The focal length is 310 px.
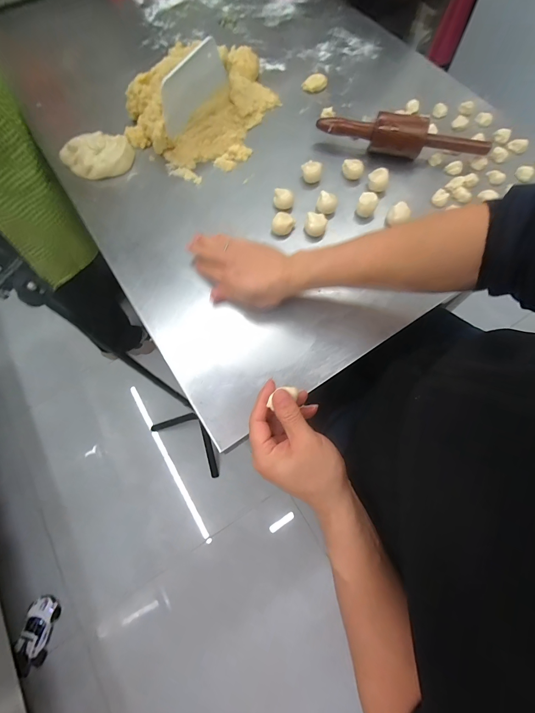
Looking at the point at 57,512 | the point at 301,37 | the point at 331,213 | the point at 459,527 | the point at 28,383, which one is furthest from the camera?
the point at 28,383

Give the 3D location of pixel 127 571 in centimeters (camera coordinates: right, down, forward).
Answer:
(-52.2, 80.0, 116.1)

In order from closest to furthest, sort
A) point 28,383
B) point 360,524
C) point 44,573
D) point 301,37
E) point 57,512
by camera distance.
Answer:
point 360,524, point 301,37, point 44,573, point 57,512, point 28,383

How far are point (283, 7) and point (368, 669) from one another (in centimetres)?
129.5

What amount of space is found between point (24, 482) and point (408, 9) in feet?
6.854

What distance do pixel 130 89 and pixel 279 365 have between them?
607mm

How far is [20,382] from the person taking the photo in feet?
4.287

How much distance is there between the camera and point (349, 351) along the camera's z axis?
18.01 inches

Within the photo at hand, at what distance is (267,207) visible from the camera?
0.553 meters

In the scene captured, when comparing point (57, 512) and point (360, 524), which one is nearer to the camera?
point (360, 524)

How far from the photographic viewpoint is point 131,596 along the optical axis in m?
1.116

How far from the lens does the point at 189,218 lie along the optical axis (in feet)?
1.818

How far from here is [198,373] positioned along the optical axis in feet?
1.474

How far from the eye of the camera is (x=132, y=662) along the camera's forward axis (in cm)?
101.0

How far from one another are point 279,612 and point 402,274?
4.312 ft

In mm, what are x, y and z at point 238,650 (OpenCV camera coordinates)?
(-101, 1033, 1096)

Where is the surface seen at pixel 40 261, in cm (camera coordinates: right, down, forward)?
(-53.0, -22.2, 73.1)

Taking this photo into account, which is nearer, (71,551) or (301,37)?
(301,37)

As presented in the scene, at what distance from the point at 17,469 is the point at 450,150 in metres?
1.623

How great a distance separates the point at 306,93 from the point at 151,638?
1.637 meters

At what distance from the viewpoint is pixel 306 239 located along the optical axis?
1.743ft

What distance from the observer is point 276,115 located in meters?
0.639
